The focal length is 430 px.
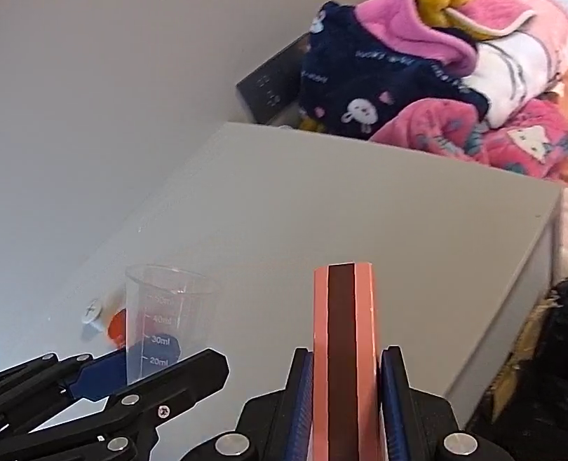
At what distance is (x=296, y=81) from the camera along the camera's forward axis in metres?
0.70

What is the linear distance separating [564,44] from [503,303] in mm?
748

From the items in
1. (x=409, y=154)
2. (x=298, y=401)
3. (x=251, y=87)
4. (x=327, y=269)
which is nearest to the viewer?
(x=298, y=401)

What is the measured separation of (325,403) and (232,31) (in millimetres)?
616

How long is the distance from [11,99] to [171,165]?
25.8 centimetres

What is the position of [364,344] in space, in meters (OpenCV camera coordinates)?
(0.022, 0.032, 0.116)

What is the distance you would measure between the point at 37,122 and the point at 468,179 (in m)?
0.50

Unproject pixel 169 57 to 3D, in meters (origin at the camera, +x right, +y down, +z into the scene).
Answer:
(-0.168, -0.244, 0.563)

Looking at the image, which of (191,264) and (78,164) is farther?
(78,164)

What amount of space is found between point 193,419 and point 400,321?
174 millimetres

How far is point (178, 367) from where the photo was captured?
15.6 centimetres

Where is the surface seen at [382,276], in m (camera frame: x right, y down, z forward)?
(0.074, 0.034, 0.316)

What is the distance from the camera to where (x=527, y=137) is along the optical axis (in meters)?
0.58

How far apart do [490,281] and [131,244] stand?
42.6 centimetres

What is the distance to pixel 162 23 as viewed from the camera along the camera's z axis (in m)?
0.54

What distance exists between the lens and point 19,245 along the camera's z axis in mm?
497

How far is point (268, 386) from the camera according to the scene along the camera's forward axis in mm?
296

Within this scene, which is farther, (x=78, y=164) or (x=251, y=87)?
(x=251, y=87)

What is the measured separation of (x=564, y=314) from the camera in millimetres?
331

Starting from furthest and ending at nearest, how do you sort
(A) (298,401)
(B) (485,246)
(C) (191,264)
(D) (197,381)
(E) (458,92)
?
1. (E) (458,92)
2. (C) (191,264)
3. (B) (485,246)
4. (D) (197,381)
5. (A) (298,401)

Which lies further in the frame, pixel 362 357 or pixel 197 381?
pixel 197 381

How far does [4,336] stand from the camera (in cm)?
50.1

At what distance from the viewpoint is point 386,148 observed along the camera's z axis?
0.42 metres
